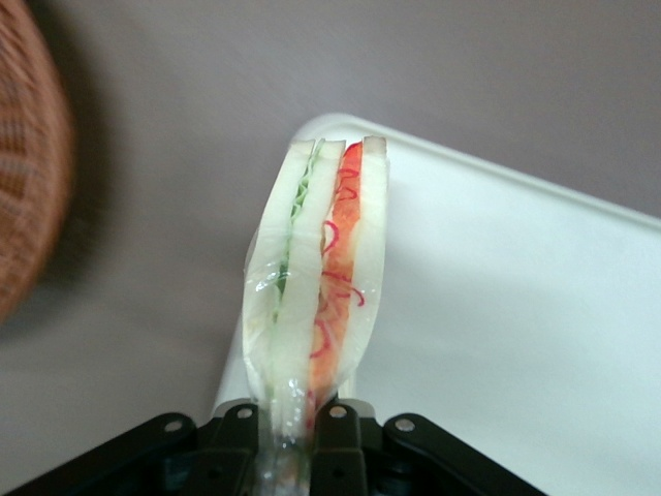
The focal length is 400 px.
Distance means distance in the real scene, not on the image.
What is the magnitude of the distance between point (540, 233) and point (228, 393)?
252 millimetres

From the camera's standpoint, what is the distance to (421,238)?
275 millimetres

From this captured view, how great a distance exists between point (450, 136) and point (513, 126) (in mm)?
41

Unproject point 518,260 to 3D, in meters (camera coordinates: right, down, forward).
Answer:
(0.128, 0.005, 0.276)

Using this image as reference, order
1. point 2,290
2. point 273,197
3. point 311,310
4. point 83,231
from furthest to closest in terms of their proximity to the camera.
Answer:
point 83,231 → point 2,290 → point 273,197 → point 311,310

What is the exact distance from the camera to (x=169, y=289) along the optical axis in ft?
0.959

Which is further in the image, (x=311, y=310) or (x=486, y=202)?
(x=486, y=202)

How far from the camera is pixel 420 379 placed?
0.967 ft

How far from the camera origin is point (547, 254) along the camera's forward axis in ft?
0.901

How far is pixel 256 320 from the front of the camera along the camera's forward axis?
5.46 inches

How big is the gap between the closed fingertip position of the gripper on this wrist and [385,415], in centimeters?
16.3

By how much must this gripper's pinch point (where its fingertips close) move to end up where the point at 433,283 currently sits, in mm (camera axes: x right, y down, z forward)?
(82, -31, 117)

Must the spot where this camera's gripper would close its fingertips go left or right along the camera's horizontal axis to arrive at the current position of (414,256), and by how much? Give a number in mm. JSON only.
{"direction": "right", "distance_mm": 68}

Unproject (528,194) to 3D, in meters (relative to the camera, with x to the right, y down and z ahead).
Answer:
(0.131, -0.039, 0.268)

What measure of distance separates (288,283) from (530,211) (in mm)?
199

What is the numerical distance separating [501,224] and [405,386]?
0.444ft

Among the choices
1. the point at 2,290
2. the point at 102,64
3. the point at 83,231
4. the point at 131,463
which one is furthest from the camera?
the point at 83,231

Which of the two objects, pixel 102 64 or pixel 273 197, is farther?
pixel 102 64

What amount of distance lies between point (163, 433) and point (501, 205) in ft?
0.794

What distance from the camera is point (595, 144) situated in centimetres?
26.1

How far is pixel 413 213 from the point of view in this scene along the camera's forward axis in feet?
0.895

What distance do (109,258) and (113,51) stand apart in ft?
0.461

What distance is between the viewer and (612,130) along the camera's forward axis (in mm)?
259

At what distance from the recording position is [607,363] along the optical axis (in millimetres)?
288

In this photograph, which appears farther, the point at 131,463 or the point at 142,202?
the point at 142,202

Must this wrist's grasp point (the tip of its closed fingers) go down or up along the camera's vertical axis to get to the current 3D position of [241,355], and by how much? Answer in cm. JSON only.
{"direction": "down", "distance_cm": 2.3}

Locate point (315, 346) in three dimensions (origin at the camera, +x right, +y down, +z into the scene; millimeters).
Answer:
(-6, 31, 134)
